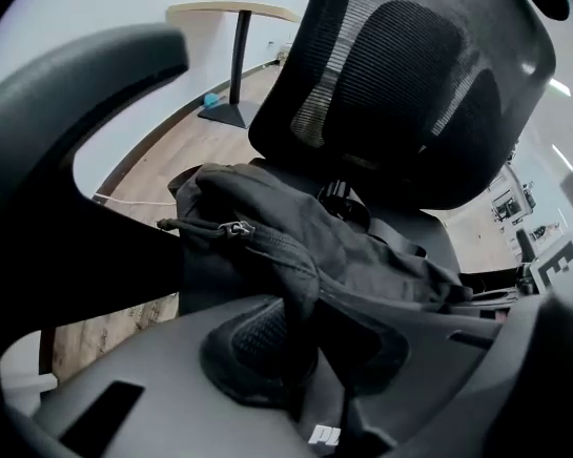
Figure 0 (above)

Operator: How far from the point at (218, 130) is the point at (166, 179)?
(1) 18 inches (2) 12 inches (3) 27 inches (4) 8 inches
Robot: 1
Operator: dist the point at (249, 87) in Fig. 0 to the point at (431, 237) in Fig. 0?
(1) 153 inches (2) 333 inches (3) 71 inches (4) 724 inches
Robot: 3
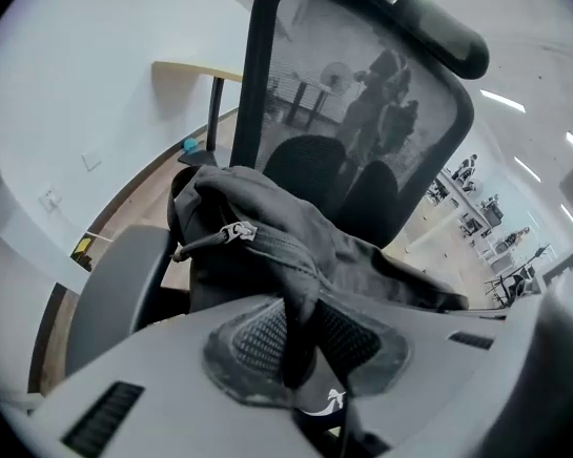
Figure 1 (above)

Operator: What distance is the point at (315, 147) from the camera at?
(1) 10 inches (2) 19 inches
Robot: 1
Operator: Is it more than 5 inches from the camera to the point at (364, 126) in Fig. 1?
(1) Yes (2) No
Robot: 1
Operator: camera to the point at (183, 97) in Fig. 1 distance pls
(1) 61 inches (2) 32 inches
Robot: 2
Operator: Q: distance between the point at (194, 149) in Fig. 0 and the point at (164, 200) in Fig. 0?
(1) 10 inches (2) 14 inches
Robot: 2
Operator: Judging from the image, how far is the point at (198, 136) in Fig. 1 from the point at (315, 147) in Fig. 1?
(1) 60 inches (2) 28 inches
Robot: 1
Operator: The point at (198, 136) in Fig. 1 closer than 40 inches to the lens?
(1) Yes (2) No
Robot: 2
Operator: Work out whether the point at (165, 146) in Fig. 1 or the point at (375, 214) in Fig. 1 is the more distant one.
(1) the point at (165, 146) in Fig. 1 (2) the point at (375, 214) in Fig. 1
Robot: 1
